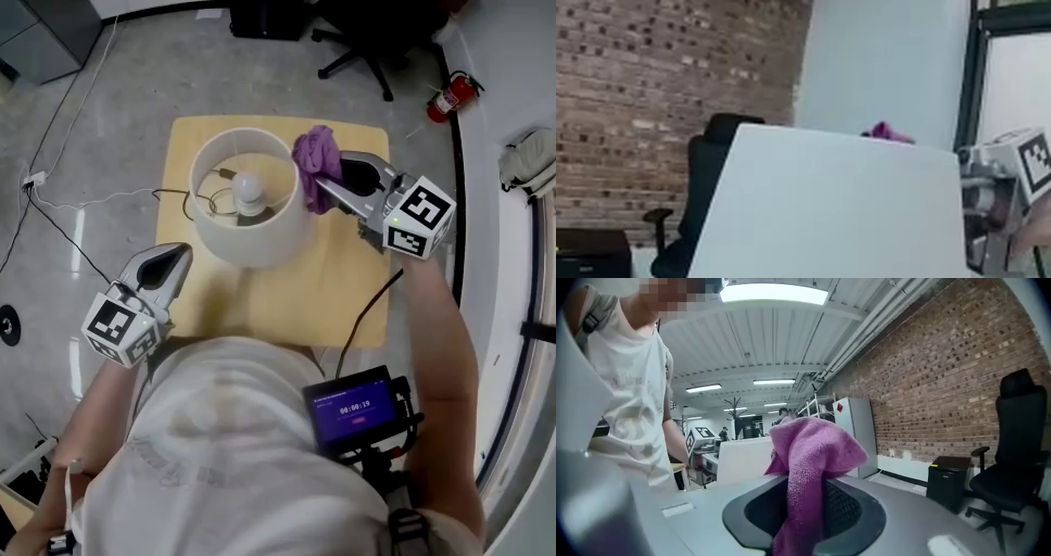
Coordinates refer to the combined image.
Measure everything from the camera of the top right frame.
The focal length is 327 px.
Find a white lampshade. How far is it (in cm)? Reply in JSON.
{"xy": [826, 237], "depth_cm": 16.9}
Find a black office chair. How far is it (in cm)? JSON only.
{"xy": [700, 200], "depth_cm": 164.7}
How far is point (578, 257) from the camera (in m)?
1.219
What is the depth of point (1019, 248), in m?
0.315
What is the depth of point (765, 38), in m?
2.055
